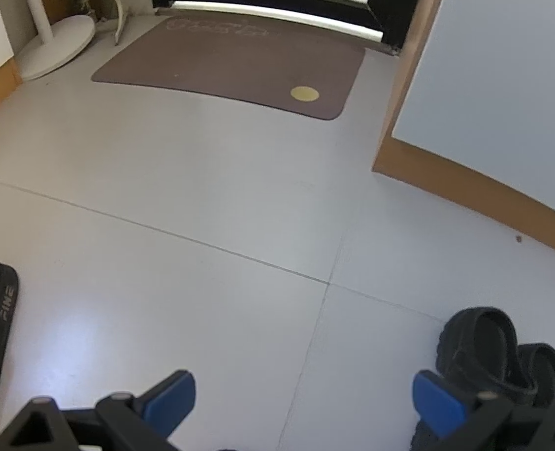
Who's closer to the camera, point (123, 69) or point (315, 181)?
point (315, 181)
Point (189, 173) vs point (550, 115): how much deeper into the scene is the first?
approximately 20.1 centimetres
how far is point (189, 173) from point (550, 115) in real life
approximately 52.8 centimetres
